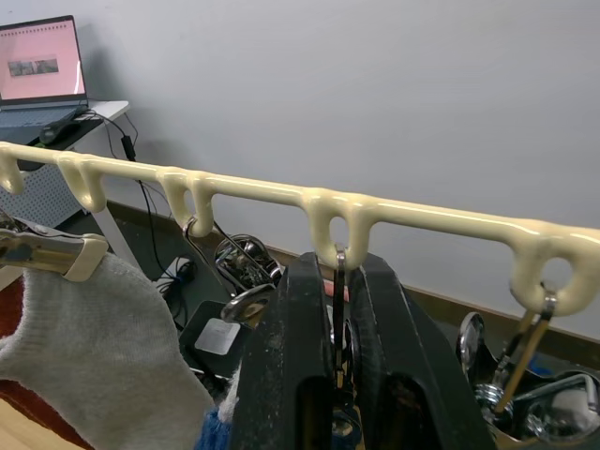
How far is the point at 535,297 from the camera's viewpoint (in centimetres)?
7.5

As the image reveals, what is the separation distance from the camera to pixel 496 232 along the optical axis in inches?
2.75

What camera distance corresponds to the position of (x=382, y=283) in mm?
78

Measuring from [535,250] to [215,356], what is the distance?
99.2 centimetres

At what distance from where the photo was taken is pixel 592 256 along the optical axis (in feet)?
0.22

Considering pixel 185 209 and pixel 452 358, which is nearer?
pixel 452 358

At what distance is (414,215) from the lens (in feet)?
0.24

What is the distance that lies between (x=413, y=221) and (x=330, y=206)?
0.057 ft

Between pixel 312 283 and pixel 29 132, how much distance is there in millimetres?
1103

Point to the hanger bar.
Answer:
(281,193)

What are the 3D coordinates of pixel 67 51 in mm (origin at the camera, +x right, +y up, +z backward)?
(-622, 459, -968)

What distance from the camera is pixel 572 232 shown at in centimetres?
6.9

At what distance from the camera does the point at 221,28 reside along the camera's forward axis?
2.709 feet

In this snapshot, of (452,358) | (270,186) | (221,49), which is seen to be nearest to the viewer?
(452,358)

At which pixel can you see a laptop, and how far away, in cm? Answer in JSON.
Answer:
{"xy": [38, 66], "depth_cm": 100.3}

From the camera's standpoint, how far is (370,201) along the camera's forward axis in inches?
2.99

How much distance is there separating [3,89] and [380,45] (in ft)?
3.54

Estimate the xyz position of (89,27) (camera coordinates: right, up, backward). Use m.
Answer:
(-0.574, 0.530, -0.984)

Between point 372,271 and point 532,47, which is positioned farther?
point 532,47
